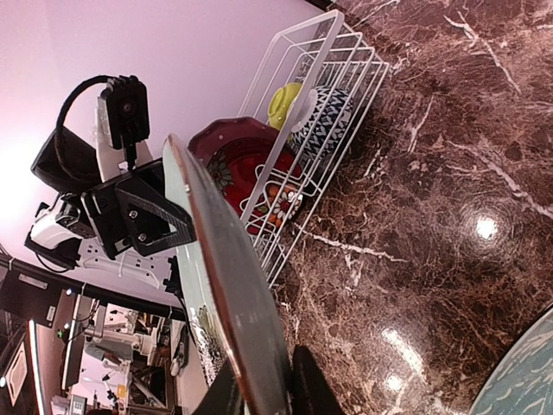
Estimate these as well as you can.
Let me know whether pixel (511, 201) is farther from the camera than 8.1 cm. Yes.
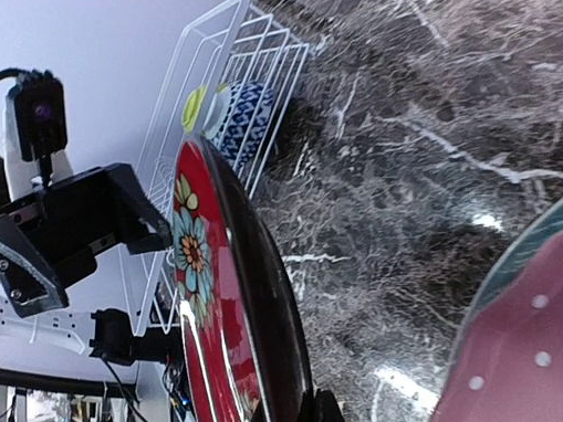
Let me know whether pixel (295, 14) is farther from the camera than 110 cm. No.
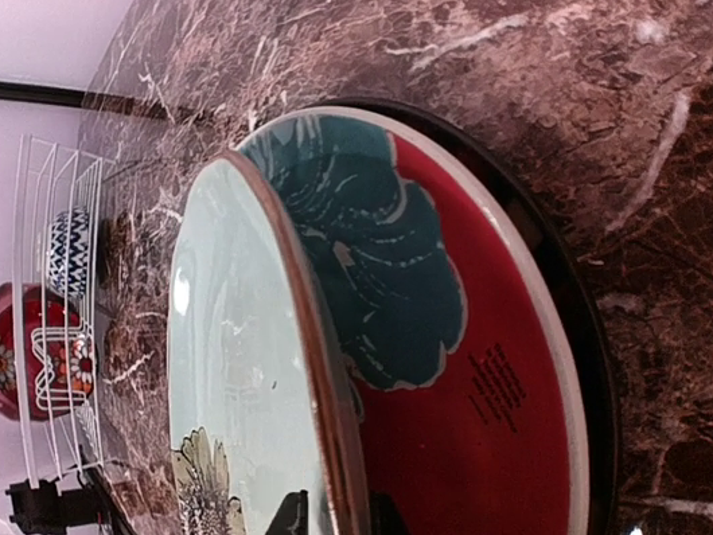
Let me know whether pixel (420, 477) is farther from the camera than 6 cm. Yes.
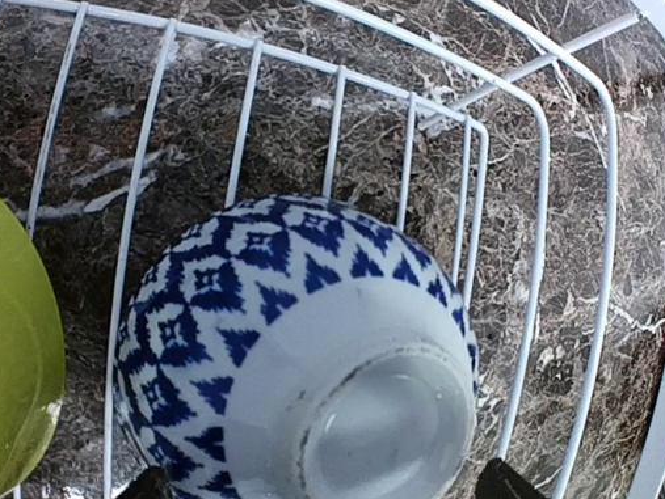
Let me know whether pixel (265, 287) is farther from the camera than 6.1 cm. Yes.
